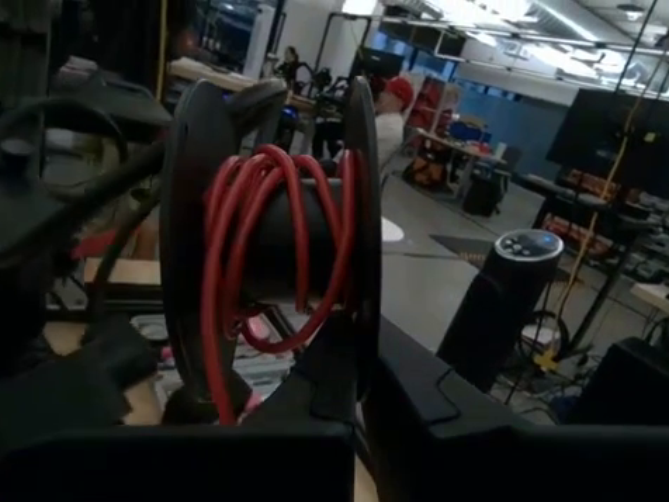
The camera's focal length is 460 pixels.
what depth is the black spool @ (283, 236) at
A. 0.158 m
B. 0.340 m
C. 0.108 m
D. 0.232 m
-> C
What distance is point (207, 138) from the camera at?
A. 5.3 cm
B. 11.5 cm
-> B
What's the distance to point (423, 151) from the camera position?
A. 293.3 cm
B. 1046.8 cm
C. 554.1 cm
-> C
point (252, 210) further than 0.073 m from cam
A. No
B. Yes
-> B
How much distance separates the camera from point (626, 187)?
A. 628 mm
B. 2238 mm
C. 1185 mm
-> B
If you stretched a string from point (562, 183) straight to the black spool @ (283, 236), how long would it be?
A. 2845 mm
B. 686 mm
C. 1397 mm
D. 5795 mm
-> A
